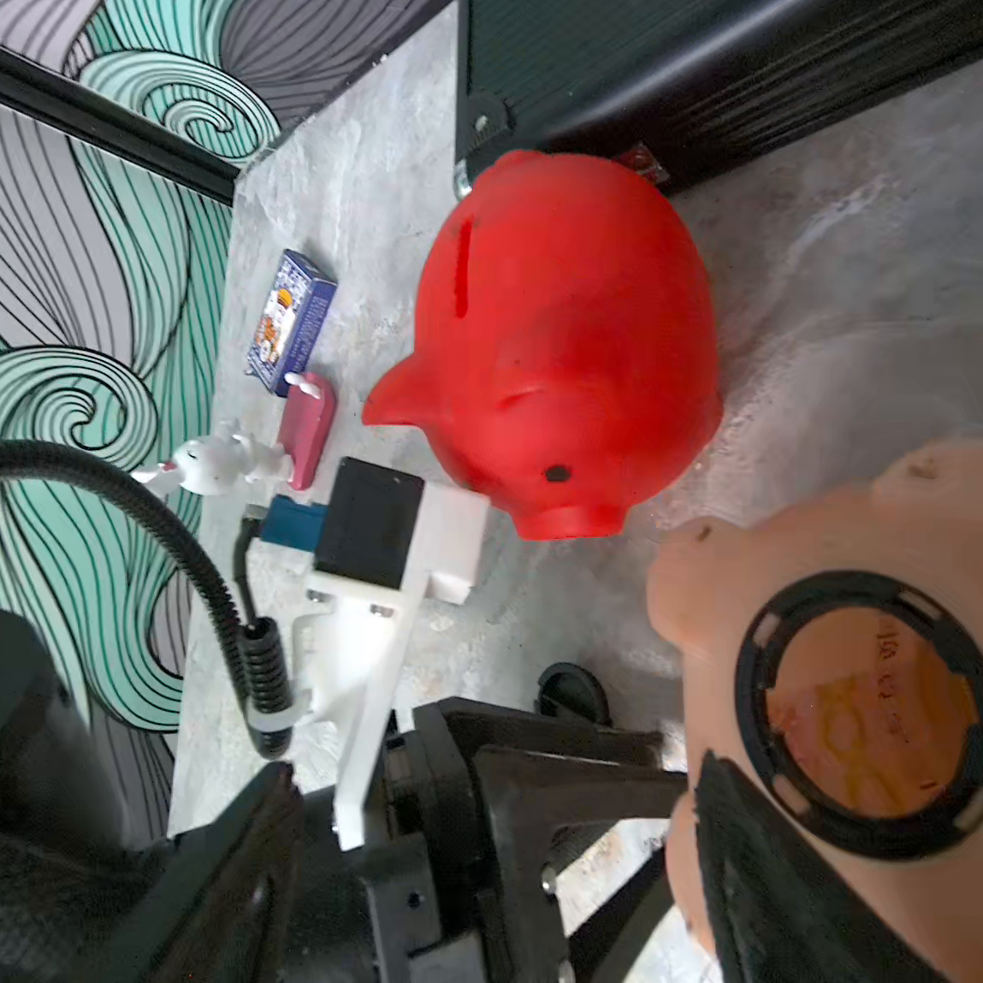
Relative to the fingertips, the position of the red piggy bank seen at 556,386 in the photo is higher.
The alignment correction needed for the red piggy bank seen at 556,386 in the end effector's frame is 1.8 centimeters right and 3.7 centimeters up.
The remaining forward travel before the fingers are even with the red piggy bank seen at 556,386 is 8.1 centimeters.
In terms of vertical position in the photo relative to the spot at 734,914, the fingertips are further up.
